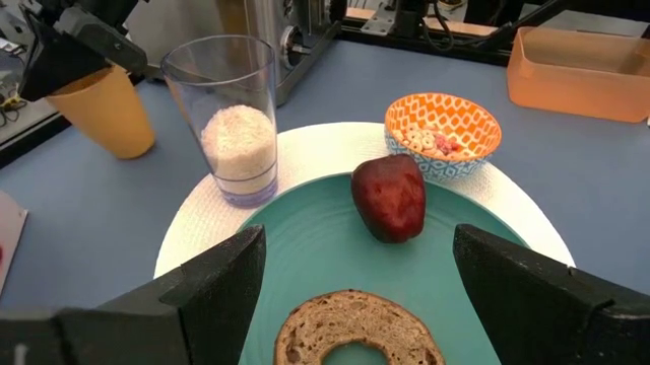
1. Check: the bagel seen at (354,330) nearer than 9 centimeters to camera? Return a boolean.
False
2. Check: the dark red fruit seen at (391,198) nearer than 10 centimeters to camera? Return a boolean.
False
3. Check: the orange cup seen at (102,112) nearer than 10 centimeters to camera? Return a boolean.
False
